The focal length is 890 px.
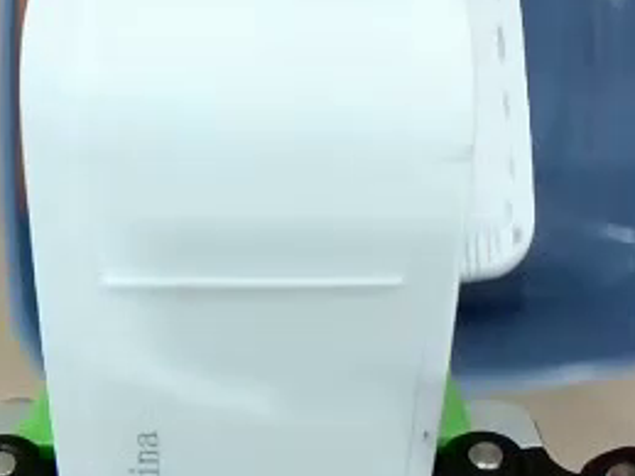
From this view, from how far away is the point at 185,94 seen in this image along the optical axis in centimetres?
8.9

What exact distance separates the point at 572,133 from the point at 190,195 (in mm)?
316

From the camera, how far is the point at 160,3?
88mm

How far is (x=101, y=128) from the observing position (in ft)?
0.292

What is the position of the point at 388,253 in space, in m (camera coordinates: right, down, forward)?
(0.008, 0.002, 0.098)

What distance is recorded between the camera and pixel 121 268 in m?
0.096

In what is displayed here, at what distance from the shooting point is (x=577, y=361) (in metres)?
0.299

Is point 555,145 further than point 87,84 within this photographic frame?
Yes

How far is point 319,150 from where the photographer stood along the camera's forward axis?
0.303ft

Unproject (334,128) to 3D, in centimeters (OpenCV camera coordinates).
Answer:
(0.2, -1.1, 9.2)

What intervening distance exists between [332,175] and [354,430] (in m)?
0.033

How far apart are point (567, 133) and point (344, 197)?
0.307 metres

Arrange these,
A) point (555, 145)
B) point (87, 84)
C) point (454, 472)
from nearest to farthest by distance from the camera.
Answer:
point (87, 84) → point (454, 472) → point (555, 145)

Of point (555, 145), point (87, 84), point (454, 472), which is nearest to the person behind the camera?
point (87, 84)

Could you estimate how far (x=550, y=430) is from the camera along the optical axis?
1.317ft

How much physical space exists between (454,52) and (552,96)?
0.981 feet

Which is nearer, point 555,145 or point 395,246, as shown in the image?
point 395,246

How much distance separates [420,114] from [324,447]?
0.141ft

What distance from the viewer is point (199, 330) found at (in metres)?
0.100

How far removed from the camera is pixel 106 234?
0.094m

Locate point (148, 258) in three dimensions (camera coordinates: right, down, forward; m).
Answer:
(-0.018, 0.002, 0.096)

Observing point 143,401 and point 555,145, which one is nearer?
point 143,401
